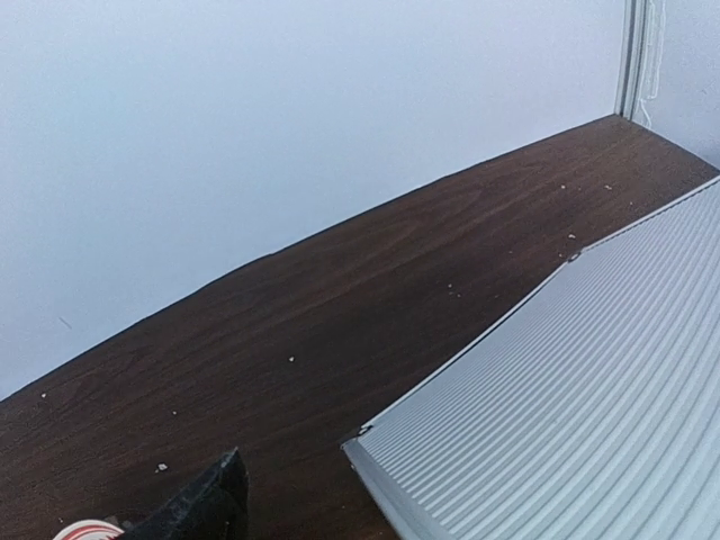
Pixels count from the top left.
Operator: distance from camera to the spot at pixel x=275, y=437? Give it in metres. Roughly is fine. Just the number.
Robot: 0.25
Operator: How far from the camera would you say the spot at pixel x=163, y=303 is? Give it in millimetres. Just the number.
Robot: 367
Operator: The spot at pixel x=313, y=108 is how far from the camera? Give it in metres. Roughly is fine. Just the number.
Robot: 0.32
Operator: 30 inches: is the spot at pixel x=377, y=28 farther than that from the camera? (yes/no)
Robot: No
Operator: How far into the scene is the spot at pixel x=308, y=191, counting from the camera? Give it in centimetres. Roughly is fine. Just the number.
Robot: 38
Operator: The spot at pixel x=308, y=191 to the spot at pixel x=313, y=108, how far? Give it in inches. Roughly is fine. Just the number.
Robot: 3
